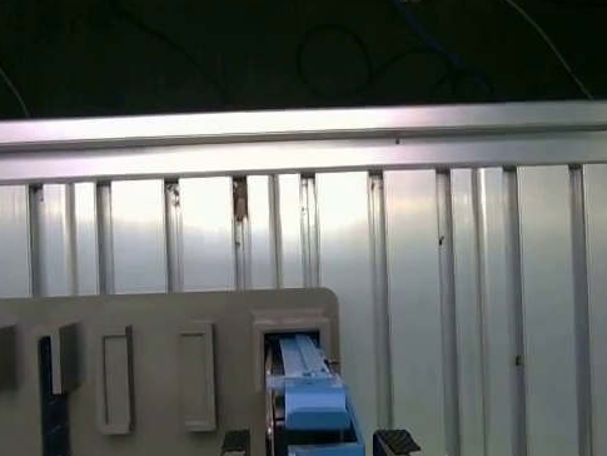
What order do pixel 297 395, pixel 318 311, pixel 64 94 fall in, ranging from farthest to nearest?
pixel 64 94, pixel 318 311, pixel 297 395

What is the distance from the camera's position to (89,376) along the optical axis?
26.8 centimetres

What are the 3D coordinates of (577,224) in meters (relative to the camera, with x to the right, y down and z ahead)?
(0.162, -0.002, 0.300)

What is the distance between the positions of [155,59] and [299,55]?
323 mm

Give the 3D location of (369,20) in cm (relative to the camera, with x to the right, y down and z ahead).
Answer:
(14.8, -46.3, 114.8)

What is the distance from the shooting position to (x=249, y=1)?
44.77 inches

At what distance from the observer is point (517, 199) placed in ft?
0.978

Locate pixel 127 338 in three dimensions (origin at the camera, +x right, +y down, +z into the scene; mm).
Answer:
(-97, 61, 265)

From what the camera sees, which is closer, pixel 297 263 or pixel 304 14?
pixel 297 263

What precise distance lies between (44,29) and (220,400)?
1146 mm

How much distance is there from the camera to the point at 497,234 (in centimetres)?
29.7

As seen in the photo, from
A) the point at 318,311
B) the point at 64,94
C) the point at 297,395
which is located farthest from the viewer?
the point at 64,94

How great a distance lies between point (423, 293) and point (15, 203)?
244 millimetres

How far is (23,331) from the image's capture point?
26.8cm

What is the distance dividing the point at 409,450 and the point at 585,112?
0.248 m

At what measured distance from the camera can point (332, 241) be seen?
0.955 ft

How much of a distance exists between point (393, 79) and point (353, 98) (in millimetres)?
100

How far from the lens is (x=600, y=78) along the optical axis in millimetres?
1172

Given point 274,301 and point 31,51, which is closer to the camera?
point 274,301

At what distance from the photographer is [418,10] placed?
1155 millimetres

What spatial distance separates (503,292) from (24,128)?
0.296 meters

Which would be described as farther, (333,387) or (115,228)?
(115,228)

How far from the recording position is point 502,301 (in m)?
0.295
